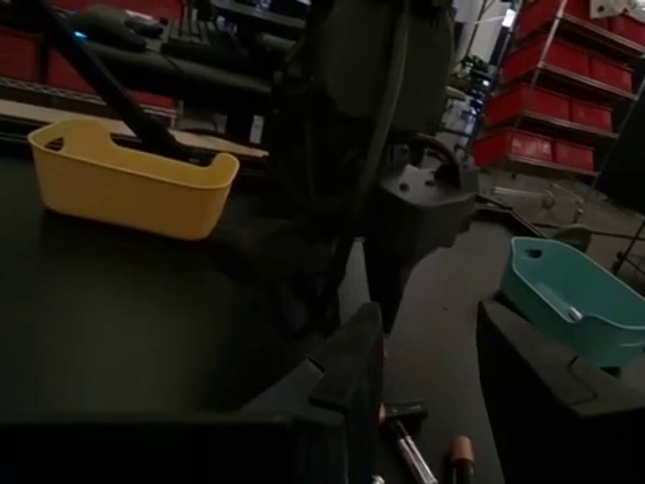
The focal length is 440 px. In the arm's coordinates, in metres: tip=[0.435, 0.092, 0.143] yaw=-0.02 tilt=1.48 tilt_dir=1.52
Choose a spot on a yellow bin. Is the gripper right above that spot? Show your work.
Yellow bin: pixel (110, 183)
Spot straight below the gripper: below the picture
Offset right in the picture ≈ -0.207 m
Offset up in the picture ≈ 0.244 m
Picture right, in the arm's axes = (cos(yaw), sin(yaw)) = (cos(-0.02), sin(-0.02)) = (1.000, -0.020)
Picture up, in the arm's axes = (-sin(yaw), cos(yaw)) = (0.020, 1.000)
Move = offset right · picture right + offset up · picture up = -0.207 · (1.000, -0.020) + 0.244 · (0.020, 1.000) = (-0.202, 0.248) m
Target = tip + move = (0.435, 0.092) + (-0.202, 0.248) = (0.233, 0.340) m
Distance to move = √((-0.202)² + 0.248²) = 0.320 m
Lined up (within 0.02 m)? 0.320 ≥ 0.02, so no
